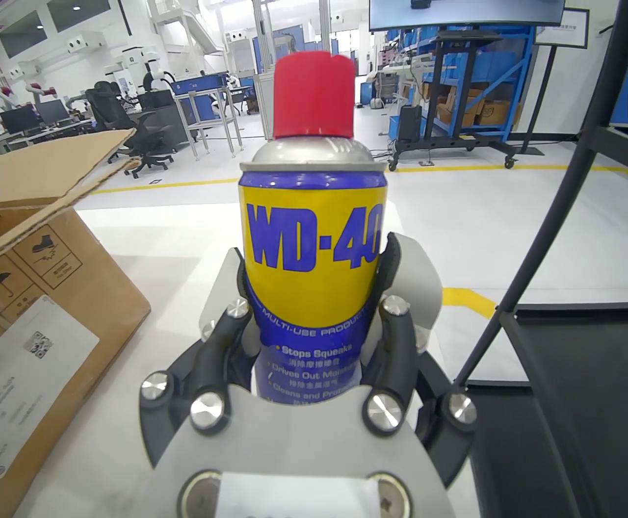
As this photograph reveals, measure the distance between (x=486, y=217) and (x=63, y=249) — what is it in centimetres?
183.0

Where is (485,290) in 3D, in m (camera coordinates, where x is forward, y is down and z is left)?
(0.984, 0.156, -0.802)

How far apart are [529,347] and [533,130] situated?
3103mm

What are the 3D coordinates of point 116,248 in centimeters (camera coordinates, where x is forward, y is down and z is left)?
(42.3, -1.2, 33.8)

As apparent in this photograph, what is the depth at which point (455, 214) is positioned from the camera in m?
1.463

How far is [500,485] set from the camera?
18.69 inches

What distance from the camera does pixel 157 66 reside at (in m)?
3.286

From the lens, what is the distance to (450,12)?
1.498 m

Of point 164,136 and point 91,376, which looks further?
point 164,136

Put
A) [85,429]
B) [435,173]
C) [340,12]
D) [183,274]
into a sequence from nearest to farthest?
[85,429], [183,274], [435,173], [340,12]

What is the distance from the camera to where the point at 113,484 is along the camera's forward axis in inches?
6.58

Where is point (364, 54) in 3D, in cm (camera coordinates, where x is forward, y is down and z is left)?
(470.1, -425.8, -133.4)

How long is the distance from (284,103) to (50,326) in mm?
258

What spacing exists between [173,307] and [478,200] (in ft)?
6.329

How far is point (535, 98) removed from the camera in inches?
81.60

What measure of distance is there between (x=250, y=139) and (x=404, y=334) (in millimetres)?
4173

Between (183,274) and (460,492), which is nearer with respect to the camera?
(460,492)

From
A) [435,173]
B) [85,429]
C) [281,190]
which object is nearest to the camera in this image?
[281,190]

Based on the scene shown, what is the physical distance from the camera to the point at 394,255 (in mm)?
95

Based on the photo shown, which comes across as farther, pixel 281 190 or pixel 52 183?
pixel 52 183

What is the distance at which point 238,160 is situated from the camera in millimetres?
2966

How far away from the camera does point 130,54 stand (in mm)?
3222

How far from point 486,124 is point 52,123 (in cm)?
616.8
